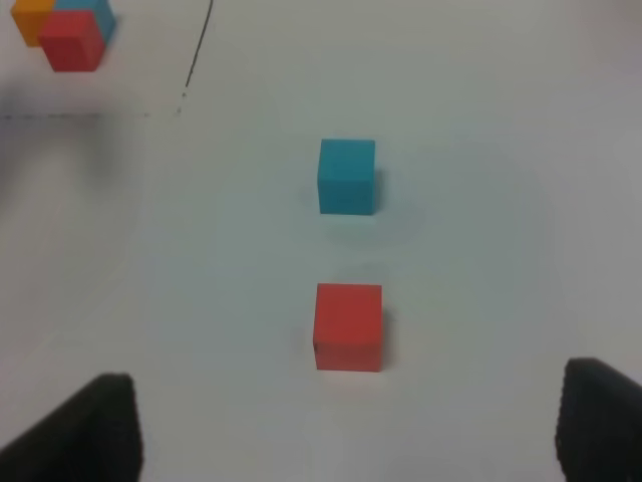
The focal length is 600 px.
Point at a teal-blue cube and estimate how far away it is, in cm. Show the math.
Location: (346, 161)
Edges: (346, 140), (346, 214)
Size in pixels = 214 - 140 = 74 px
Actual size ~ 5.5 cm
Depth = focal length * actual size / size in pixels = 600 * 5.5 / 74 = 44.6 cm
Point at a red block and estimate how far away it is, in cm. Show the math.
Location: (348, 316)
Edges: (347, 369), (349, 284)
Size in pixels = sqrt((349 - 347)**2 + (369 - 284)**2) = 85 px
Actual size ~ 5.2 cm
Depth = focal length * actual size / size in pixels = 600 * 5.2 / 85 = 36.7 cm
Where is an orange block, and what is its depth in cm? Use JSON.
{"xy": [30, 25], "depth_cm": 57.9}
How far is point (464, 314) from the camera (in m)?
0.400
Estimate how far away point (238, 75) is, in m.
0.569
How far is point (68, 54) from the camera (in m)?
0.557
